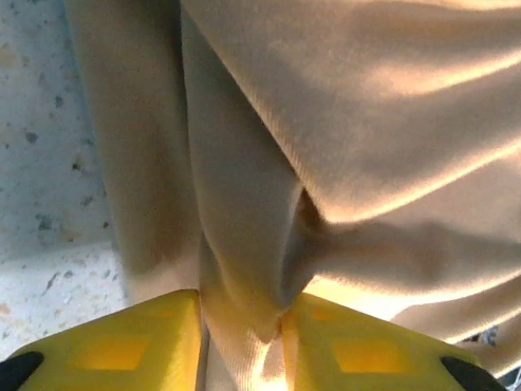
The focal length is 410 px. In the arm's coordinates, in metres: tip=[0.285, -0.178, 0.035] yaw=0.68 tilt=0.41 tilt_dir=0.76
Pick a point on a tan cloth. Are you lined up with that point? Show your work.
Tan cloth: pixel (332, 114)
Going straight down, the gripper lands at: (240, 313)
Offset right in the image ~ 0.019 m
Offset up in the image ~ 0.045 m
Image right, in the arm's axes = (cos(yaw), sin(yaw)) = (cos(0.68), sin(0.68)) = (0.778, 0.629)
Image up, in the arm's axes = (-sin(yaw), cos(yaw)) = (-0.629, 0.778)
Move = offset right * image right + offset up * image up = 0.019 * (0.778, 0.629) + 0.045 * (-0.629, 0.778) = (-0.014, 0.047) m
Target = tip + move = (0.285, -0.178) + (-0.014, 0.047) = (0.271, -0.131) m
Distance to move = sqrt((-0.014)**2 + 0.047**2) = 0.049 m
Lined up (within 0.02 m)? 0.049 >= 0.02, so no
